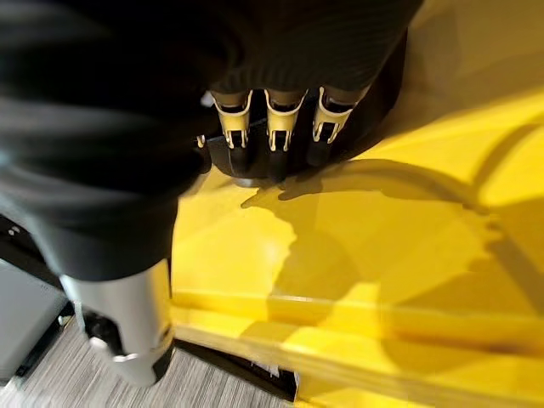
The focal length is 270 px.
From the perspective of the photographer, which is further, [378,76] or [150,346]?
[378,76]

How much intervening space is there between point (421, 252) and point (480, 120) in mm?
79

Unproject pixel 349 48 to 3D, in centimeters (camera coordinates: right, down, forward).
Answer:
(2.5, -4.7, 7.4)

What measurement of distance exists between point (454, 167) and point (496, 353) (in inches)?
3.05

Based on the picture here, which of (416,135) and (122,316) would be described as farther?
(416,135)

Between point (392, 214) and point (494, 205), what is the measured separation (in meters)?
0.034

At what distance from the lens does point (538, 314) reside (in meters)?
0.069

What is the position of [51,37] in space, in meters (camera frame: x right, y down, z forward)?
(-0.029, -0.025, 0.037)

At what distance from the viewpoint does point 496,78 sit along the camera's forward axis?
131mm

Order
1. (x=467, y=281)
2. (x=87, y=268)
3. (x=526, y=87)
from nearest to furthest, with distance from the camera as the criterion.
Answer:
(x=87, y=268) < (x=467, y=281) < (x=526, y=87)

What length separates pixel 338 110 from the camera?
4.78 inches

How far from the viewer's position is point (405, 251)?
102 millimetres

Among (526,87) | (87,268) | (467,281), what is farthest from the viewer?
(526,87)

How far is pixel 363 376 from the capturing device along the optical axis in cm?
9.3

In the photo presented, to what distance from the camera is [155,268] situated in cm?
6.8

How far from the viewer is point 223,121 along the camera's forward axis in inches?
5.51

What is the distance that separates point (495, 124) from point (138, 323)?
0.162m

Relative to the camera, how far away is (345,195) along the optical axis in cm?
14.3

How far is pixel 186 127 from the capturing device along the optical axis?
2.17 inches

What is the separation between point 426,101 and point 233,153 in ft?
0.375

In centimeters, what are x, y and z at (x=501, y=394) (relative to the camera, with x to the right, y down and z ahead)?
(5.9, 4.4, 6.4)
